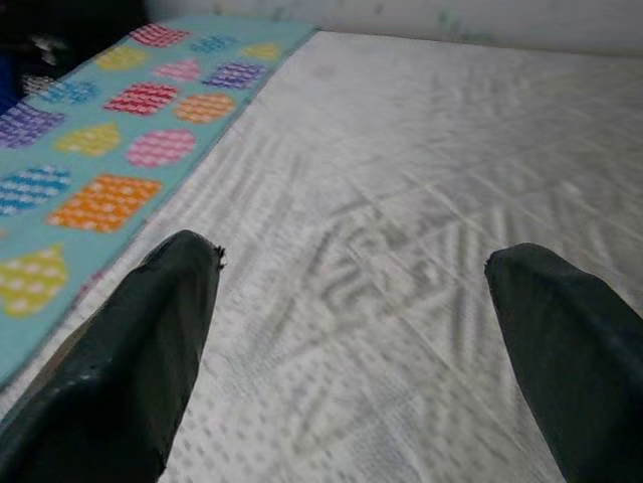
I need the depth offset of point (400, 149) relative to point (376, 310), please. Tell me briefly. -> by 26.4 cm
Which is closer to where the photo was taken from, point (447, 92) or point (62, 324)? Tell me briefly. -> It's point (62, 324).
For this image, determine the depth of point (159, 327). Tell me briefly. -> I'd say 6.5 cm.
